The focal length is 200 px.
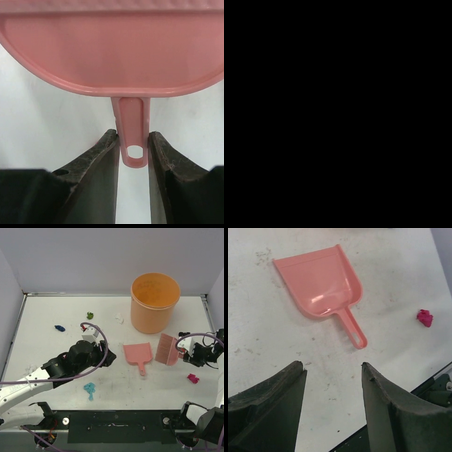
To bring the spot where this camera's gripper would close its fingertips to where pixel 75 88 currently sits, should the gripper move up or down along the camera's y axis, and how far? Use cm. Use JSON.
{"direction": "up", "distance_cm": 2.9}

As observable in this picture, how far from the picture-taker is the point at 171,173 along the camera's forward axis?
0.227 ft

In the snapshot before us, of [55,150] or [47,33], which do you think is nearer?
[47,33]

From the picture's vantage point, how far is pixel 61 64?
0.085 meters

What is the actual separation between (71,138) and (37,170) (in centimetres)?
27.6

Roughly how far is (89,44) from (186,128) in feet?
0.976

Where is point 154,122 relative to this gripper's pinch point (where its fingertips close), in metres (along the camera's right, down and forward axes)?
(0.054, -0.001, 0.176)

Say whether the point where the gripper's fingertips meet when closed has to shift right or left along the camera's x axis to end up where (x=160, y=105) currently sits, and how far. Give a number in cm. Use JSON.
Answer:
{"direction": "right", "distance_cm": 6.3}

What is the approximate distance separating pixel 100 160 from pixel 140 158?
6.8 cm

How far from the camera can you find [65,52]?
0.266 feet

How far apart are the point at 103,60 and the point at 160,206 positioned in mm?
59

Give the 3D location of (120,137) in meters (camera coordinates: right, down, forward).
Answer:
(0.006, 0.017, 0.135)

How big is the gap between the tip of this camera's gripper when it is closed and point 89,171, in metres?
0.076

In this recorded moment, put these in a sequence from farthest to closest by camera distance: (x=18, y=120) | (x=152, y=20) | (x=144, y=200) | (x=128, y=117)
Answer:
(x=144, y=200) > (x=18, y=120) > (x=128, y=117) > (x=152, y=20)

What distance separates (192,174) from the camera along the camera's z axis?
6.9 cm

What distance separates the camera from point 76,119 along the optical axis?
0.998ft

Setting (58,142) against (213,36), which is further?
(58,142)

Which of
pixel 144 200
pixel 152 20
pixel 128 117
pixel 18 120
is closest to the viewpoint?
pixel 152 20

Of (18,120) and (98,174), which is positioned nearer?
(98,174)

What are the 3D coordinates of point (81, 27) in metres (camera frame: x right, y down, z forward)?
(-0.010, -0.030, 0.073)

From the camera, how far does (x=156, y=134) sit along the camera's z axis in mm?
129

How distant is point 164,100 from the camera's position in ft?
1.053

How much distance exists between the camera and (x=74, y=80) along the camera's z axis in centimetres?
9.2

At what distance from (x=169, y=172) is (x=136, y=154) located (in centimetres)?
8.3

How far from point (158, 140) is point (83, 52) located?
6.5 cm

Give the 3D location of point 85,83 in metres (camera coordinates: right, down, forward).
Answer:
(-0.012, -0.013, 0.093)

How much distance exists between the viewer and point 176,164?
0.082 m
